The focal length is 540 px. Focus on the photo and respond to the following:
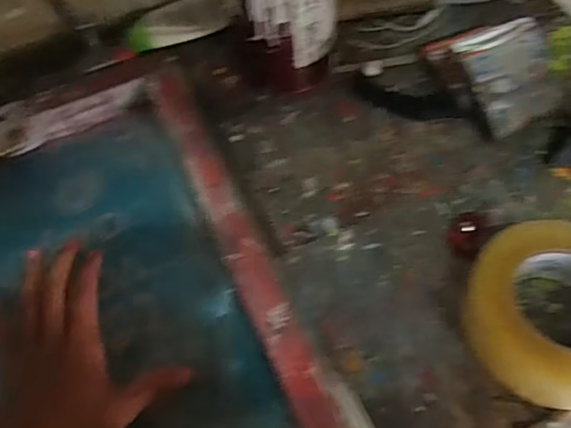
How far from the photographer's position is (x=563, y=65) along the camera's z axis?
0.56 meters

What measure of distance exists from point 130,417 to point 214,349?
2.98 inches

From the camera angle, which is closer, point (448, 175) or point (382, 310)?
point (382, 310)

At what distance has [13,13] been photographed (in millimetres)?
608

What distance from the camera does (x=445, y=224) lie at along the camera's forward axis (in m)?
0.48

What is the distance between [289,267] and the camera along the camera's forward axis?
1.538 feet

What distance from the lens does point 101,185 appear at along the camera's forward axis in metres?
0.54

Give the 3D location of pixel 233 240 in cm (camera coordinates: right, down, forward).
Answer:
(-4.2, 2.2, 45.3)

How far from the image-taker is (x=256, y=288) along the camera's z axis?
425mm

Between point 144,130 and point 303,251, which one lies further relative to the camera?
point 144,130

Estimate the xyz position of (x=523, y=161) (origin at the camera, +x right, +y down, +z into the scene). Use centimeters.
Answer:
(23.0, -5.1, 50.0)

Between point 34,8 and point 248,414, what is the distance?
19.94 inches

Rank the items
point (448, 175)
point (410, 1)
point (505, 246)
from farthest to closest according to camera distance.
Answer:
point (410, 1) > point (448, 175) > point (505, 246)

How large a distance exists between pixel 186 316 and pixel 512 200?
30.9 cm

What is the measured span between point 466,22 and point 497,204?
0.25 meters

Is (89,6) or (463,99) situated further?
(89,6)

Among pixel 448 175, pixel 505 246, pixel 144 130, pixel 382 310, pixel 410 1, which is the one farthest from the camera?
pixel 410 1

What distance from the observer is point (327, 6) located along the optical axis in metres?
0.50

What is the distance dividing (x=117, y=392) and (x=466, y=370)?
0.26 m

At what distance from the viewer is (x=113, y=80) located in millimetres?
578

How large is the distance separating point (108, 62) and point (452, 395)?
0.47 metres

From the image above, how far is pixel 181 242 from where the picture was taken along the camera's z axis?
49.4 cm

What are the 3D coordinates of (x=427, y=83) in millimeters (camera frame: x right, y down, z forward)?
(151, -139, 552)
